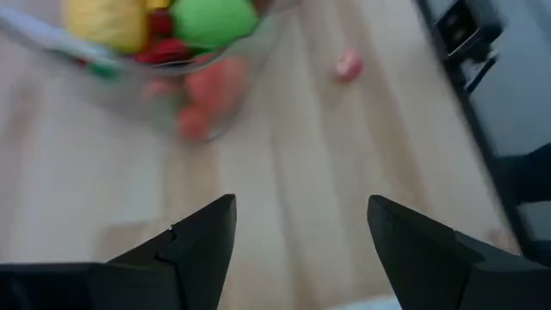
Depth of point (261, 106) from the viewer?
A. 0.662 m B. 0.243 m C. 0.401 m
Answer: B
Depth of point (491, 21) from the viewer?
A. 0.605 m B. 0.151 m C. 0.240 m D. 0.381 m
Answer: C
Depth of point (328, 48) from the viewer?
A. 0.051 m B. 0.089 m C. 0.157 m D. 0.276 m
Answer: D
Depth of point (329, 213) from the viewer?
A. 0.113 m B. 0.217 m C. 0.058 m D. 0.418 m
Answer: B
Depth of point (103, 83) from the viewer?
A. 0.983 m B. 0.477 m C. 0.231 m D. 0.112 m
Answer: C
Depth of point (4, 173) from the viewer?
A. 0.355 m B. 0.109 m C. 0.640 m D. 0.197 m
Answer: D
